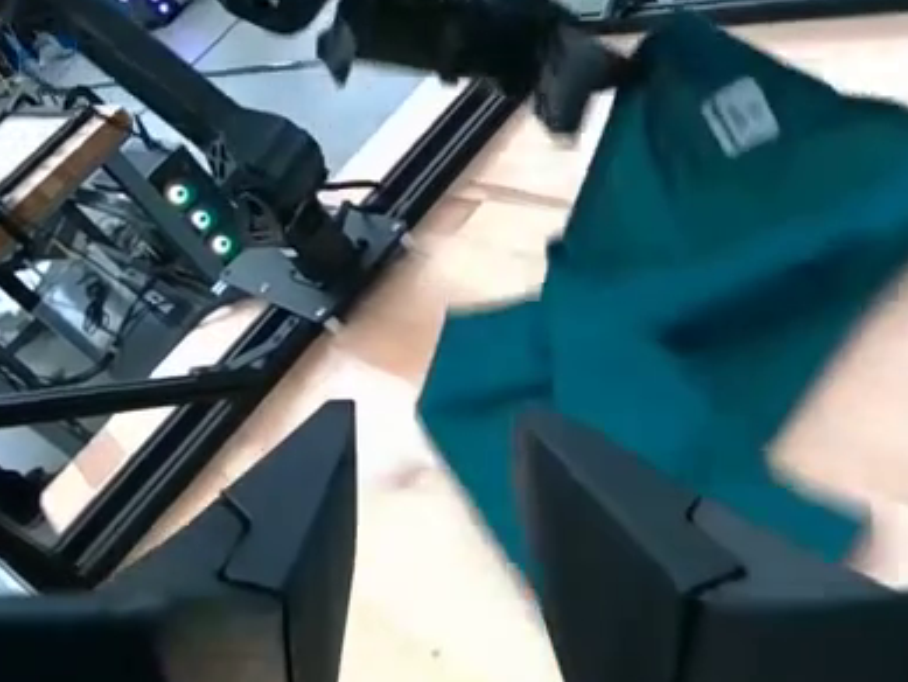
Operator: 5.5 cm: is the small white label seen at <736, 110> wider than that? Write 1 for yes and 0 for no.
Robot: 0
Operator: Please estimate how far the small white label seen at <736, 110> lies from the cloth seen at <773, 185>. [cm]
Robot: 5.6 cm
